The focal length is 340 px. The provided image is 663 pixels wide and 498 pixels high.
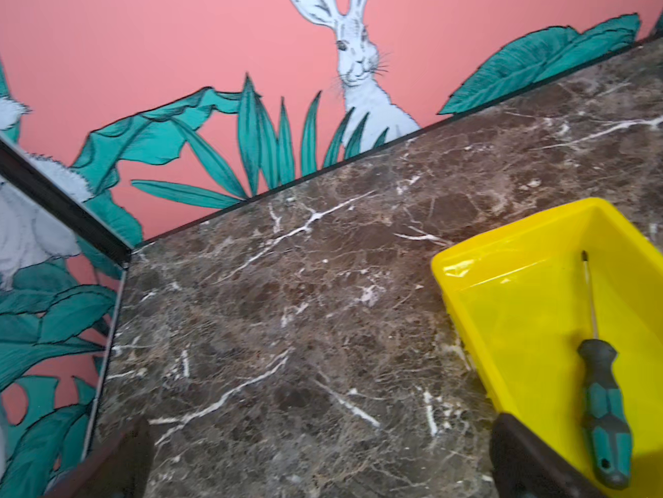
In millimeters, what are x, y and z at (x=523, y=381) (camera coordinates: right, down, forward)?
(183, 118, 333)

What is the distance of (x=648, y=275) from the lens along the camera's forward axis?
0.998 ft

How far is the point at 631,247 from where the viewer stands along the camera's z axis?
1.033 ft

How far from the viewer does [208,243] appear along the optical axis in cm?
58.9

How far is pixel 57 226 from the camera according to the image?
1.849 feet

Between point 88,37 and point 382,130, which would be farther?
point 382,130

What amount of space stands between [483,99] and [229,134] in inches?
17.46

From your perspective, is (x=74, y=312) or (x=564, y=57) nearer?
(x=74, y=312)

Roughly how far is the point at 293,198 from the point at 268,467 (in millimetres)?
372

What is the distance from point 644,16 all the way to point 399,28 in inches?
16.72

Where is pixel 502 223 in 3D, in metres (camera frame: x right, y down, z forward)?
(0.222, -0.032, 0.448)

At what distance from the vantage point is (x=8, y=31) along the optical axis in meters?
0.403

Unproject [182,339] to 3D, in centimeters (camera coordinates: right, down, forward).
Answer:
(-21.7, 12.2, 49.2)

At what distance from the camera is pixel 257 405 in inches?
16.07

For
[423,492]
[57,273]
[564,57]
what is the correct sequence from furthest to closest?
[564,57], [57,273], [423,492]

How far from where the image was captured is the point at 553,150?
49.0 cm

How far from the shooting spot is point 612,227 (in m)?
0.331

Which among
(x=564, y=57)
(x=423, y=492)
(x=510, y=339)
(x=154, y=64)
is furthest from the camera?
(x=564, y=57)

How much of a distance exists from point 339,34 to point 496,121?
0.922 feet

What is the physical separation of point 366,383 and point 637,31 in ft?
2.318

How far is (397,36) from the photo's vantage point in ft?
1.644

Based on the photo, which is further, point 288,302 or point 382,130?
point 382,130

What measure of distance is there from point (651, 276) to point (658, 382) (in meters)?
0.088
